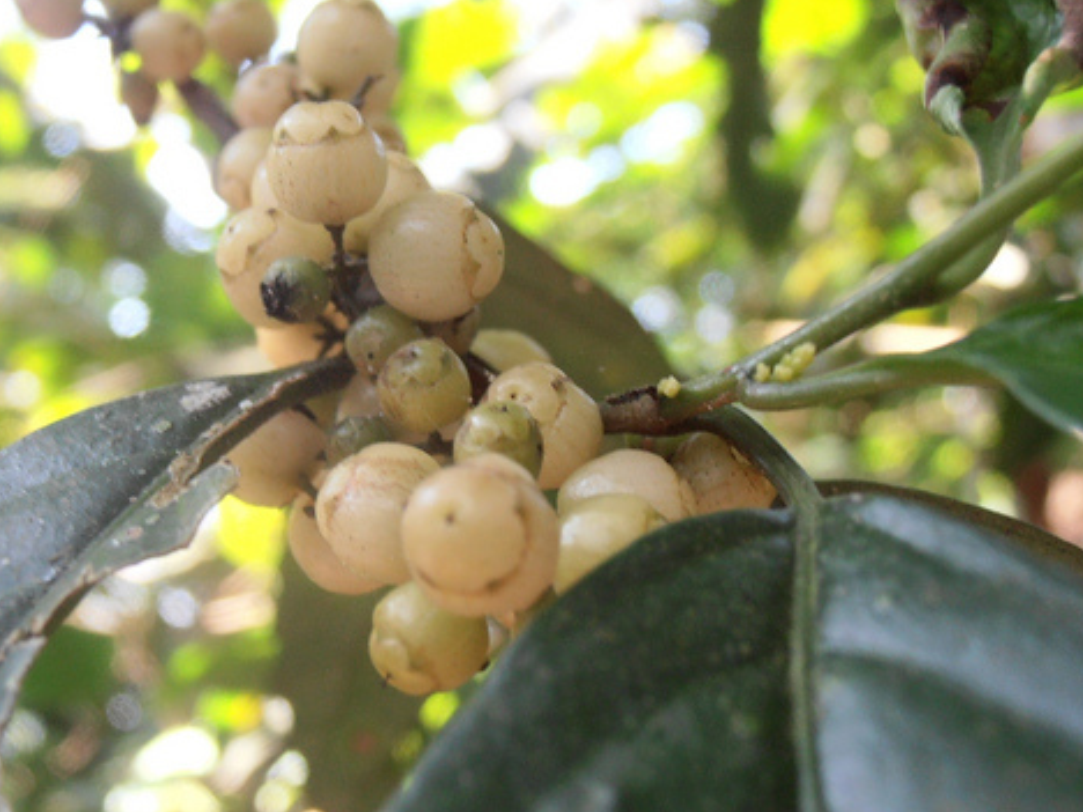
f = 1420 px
**What distance is the round fruit @ 482,537 from the camera at?**
Roughly 42 mm

**Range to the cluster of pale berries @ 417,378?**
Roughly 49 mm

**distance the round fruit @ 482,537 and the cluster of pale berries @ 417,378**
Roughly 9 mm

